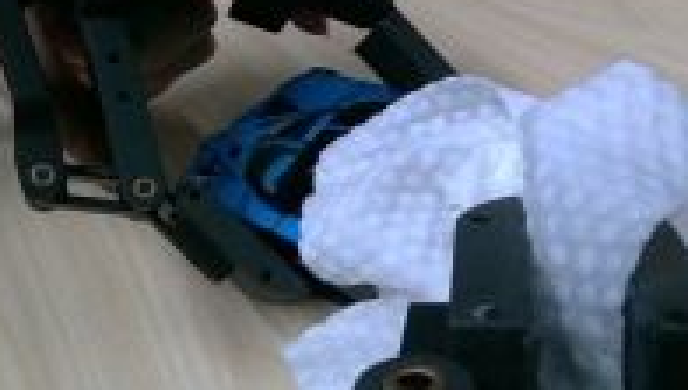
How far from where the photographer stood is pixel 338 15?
0.747 ft

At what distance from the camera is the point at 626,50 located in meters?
0.245

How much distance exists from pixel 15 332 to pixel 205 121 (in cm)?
9.8

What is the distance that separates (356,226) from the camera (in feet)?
0.323

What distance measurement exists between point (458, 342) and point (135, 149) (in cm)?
14.2

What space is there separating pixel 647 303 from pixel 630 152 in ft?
0.076

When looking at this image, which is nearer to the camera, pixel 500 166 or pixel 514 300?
pixel 514 300

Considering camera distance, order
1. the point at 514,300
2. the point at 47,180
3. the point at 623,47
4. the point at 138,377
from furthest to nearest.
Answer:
the point at 623,47
the point at 138,377
the point at 47,180
the point at 514,300

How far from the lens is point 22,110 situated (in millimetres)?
195

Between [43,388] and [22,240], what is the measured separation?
0.239 feet

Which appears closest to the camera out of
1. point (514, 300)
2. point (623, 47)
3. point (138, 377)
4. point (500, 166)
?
point (514, 300)

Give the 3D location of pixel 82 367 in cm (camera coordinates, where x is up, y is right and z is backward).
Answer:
(-4.9, -7.2, -23.2)

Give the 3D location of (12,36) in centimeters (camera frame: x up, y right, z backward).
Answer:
(3.7, -7.7, -19.7)

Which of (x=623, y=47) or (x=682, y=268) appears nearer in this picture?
(x=682, y=268)

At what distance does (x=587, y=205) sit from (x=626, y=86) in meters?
0.017

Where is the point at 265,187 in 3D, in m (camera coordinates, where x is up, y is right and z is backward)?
(0.002, -0.021, -0.224)

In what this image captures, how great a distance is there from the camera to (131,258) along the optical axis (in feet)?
0.851

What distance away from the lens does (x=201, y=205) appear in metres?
0.199

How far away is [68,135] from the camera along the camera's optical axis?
0.218m

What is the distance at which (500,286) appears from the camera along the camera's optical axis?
76 mm

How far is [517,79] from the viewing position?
0.255 m

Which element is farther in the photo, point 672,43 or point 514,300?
point 672,43
